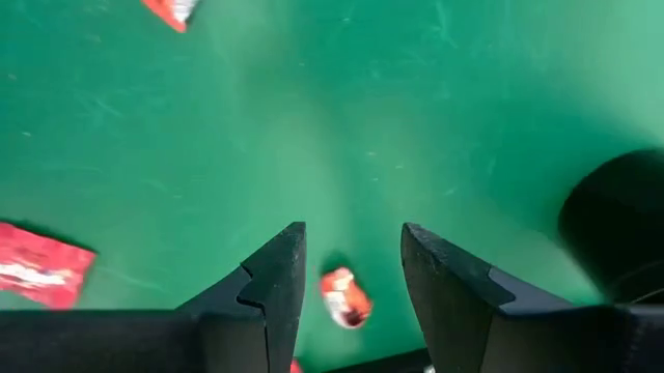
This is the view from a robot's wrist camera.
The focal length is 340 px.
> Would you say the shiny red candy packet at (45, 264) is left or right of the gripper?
Left, as far as I can tell.
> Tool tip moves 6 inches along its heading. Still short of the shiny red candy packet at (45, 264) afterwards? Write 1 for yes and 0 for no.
0
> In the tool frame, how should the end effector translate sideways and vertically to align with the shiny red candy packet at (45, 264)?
Go 9.3 inches left and 3.7 inches down.
